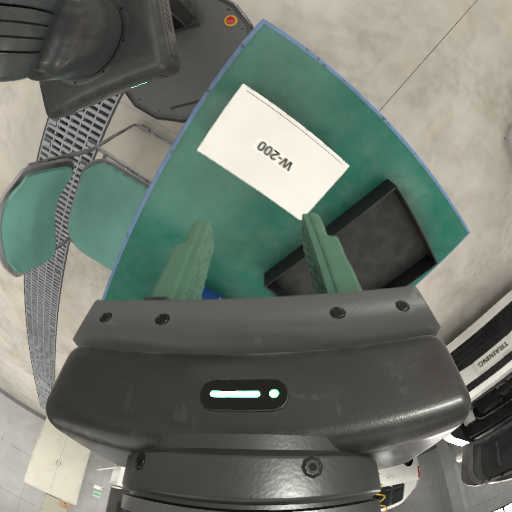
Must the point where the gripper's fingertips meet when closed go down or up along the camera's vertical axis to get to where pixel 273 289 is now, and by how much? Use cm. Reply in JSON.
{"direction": "down", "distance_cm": 9.4}

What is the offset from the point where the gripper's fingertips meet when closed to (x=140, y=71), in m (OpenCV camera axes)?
(-0.174, -0.261, 0.141)

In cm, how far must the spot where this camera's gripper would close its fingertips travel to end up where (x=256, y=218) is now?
40.0

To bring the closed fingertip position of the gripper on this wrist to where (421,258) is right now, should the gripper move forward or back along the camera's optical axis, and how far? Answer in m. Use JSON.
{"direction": "forward", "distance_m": 0.440}

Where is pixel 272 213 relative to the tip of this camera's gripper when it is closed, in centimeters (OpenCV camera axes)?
(3.4, -7.3, 38.8)

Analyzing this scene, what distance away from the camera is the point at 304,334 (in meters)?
0.065

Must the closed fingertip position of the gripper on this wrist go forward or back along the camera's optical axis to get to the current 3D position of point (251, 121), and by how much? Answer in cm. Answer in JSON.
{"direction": "forward", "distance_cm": 17.8}

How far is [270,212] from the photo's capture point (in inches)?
21.64

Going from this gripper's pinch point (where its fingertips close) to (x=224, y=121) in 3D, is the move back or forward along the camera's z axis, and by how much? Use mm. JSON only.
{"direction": "forward", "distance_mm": 178}

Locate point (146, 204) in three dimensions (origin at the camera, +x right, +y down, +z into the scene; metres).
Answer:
(-0.240, -0.113, 0.540)

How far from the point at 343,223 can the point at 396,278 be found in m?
0.259

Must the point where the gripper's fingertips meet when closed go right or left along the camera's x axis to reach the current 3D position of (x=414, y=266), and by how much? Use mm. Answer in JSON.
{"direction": "right", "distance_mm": 415}

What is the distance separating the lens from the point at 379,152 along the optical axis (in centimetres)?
46.7

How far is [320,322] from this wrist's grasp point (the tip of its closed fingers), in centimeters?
10.2

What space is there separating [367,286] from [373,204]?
10.22 inches

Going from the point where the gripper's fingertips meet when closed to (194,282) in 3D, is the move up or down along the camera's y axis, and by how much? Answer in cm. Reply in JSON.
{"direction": "down", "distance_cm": 2.8}

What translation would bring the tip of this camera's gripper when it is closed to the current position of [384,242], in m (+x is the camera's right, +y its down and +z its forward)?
(0.305, -0.016, 0.416)

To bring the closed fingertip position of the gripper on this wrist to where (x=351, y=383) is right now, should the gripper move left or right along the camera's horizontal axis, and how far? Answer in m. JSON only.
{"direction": "right", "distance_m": 0.021}

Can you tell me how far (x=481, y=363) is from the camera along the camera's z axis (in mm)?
1356

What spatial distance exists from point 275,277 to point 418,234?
0.368m
